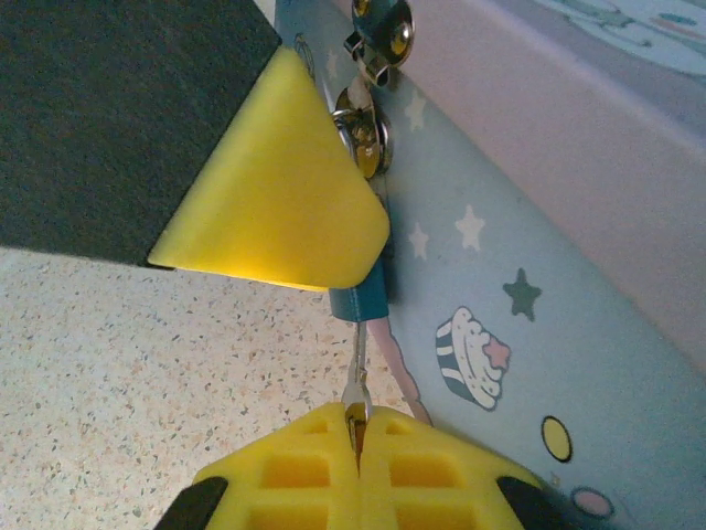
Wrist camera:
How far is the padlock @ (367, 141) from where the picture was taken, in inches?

3.2 in

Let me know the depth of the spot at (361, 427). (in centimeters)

8.0 cm

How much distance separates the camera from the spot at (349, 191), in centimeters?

7.1 cm

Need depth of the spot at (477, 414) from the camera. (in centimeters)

7.4 cm

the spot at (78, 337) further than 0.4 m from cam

no

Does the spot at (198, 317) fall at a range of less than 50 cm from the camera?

yes

